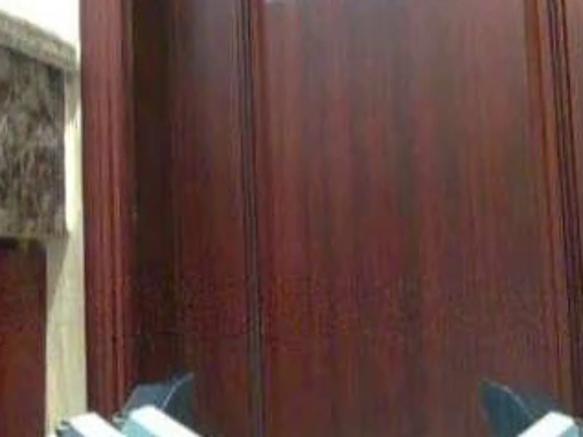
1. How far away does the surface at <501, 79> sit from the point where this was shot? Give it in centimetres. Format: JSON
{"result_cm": 75.1}
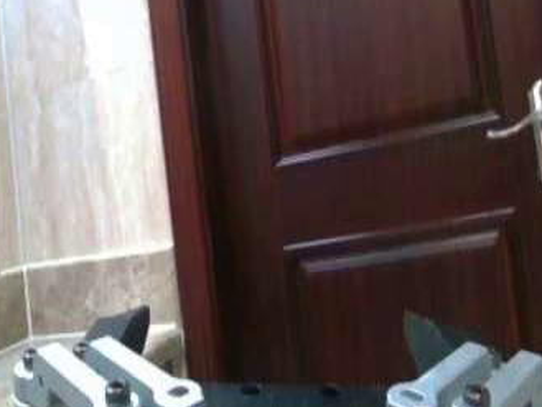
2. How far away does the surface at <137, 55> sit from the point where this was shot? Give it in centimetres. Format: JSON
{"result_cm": 109.5}
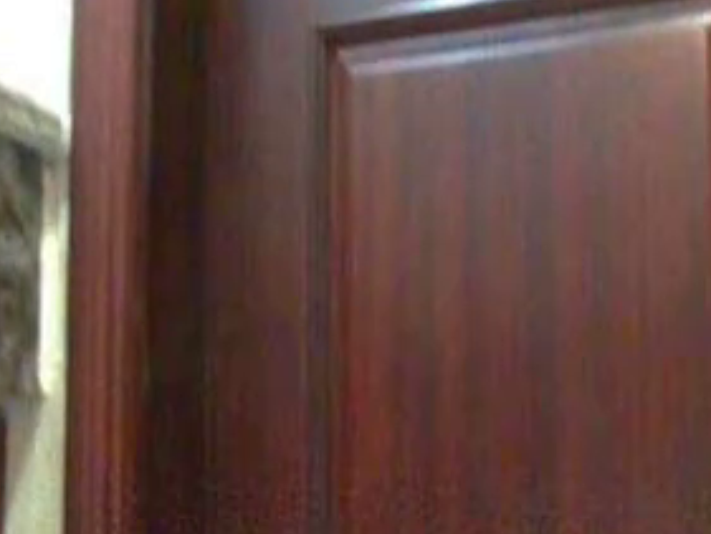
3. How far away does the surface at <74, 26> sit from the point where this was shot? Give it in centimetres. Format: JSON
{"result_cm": 84.8}
